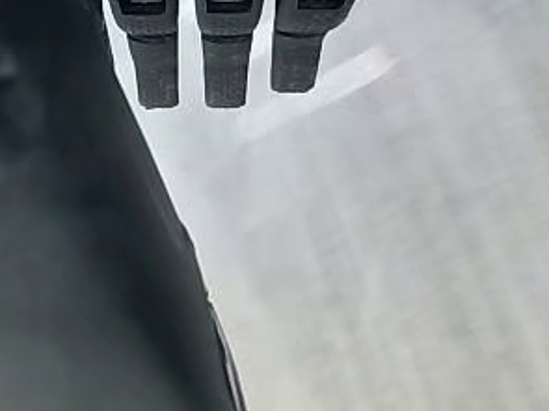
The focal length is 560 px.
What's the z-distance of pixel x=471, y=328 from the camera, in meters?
Approximately 0.782 m.
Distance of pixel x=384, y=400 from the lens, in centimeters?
88.2 cm, roughly.
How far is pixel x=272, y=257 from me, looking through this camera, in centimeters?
99.1 cm.
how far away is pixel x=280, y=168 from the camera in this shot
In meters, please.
I'd estimate 0.953 m.
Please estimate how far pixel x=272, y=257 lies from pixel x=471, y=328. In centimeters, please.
Looks like 33.3 cm.
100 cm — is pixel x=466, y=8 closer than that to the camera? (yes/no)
yes
